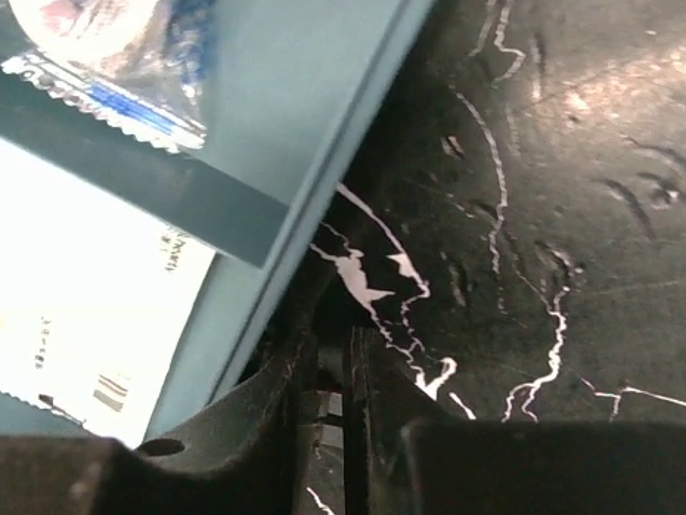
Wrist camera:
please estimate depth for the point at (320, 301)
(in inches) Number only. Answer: 5.8
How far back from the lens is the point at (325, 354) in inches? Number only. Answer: 6.1
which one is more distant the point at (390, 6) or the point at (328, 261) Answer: point at (328, 261)
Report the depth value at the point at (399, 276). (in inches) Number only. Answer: 5.4
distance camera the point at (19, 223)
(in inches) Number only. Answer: 5.6
